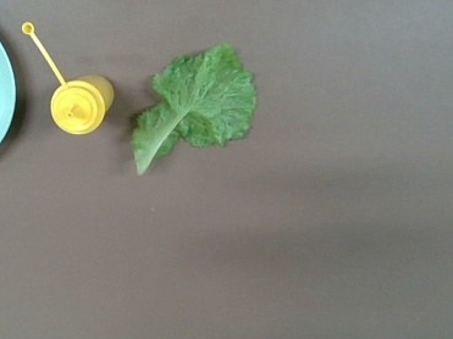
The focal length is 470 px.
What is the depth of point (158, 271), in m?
0.610
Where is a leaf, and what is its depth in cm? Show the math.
Pixel: (204, 88)
Endpoints: (137, 124), (252, 82)
Size in the image = √((252 - 137)² + (124 - 82)²) = 122 px
Actual size ≈ 14.0 cm
Depth = focal length × actual size / size in the image = 470 × 14.0 / 122 = 53.9 cm
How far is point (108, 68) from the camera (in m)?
0.544
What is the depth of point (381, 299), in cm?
62.8
